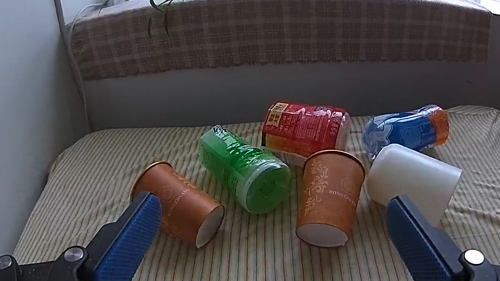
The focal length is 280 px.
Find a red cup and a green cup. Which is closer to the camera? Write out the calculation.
Red cup: pixel (306, 127), depth: about 31.9 cm
Green cup: pixel (244, 169), depth: about 28.2 cm
Comparison: 28.2 < 31.9
Closer: green cup
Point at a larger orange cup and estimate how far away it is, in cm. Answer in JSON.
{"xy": [329, 198], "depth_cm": 24.7}
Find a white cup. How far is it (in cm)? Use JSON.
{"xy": [414, 182], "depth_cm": 24.7}
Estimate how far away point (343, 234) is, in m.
0.234
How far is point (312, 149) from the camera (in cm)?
31.3
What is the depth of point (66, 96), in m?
0.466
